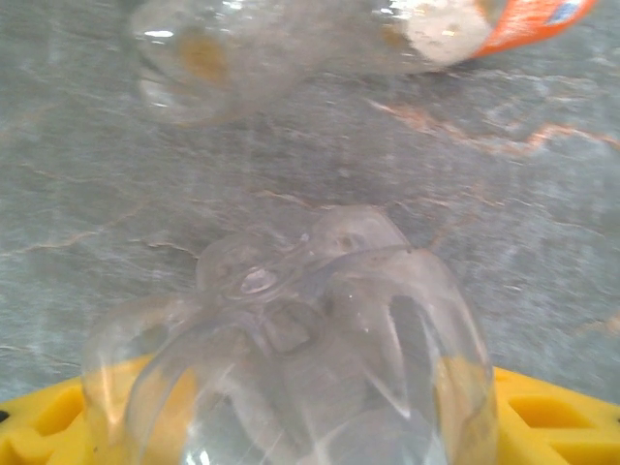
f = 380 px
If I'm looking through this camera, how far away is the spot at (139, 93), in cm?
Depth: 15.2 cm.
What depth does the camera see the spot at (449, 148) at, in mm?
188 mm from the camera.
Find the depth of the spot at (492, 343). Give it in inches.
7.5 in from the camera.
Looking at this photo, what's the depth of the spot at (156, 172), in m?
Roughly 0.153 m.
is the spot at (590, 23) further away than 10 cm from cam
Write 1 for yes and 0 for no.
1
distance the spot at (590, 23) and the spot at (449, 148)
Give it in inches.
Estimated: 4.8 in.
